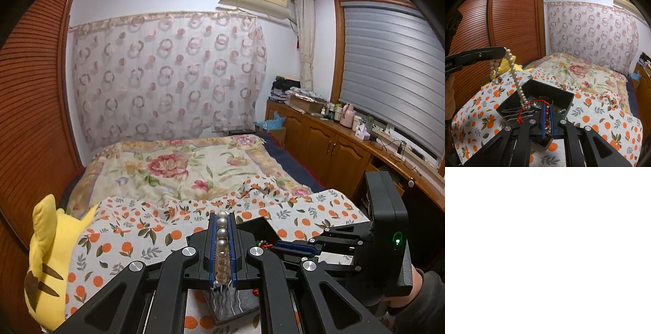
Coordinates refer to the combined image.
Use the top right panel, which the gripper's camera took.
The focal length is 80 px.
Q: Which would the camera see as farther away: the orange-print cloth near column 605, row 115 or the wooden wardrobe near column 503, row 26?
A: The wooden wardrobe.
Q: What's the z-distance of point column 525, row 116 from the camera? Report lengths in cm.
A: 18.0 cm.
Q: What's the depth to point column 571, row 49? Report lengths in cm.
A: 176.5 cm.
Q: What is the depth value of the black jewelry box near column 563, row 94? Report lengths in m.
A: 0.181 m.
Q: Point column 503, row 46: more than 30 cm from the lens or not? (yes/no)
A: Yes.
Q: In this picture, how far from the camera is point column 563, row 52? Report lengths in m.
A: 1.936 m.
